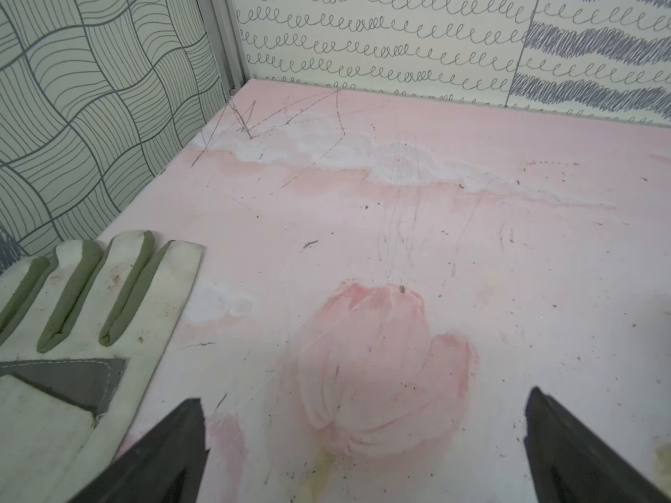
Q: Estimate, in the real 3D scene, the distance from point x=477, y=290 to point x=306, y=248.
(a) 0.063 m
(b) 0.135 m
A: b
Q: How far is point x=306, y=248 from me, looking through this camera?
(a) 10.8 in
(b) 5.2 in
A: a
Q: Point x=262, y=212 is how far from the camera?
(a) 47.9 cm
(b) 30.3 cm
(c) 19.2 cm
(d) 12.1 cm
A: b
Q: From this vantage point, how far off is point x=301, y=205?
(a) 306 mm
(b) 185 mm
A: a
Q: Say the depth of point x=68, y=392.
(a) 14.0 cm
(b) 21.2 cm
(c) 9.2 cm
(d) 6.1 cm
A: b
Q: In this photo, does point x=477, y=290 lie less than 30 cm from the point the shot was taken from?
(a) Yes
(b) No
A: a
